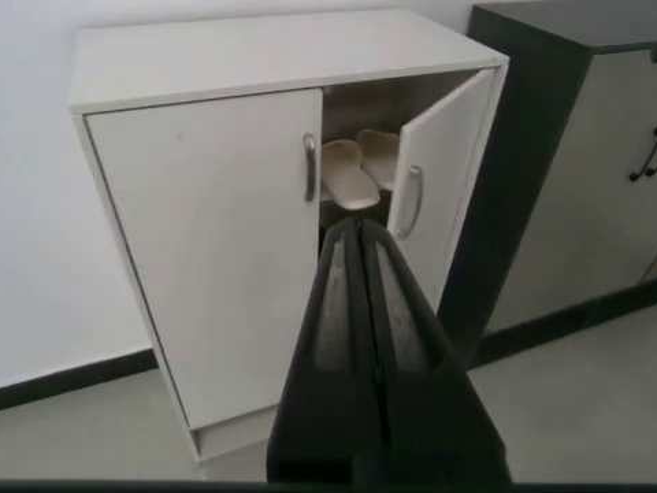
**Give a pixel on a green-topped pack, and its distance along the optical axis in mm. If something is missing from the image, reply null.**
null

**Camera-to-pixel (646, 156) range in mm? A rough figure will do.**
Maybe 784 mm.

**If I'm looking through this camera, how far away is the cabinet at pixel (214, 206) in mm? A rough figure will do. If something is missing from the image, reply null.**
504 mm or so.

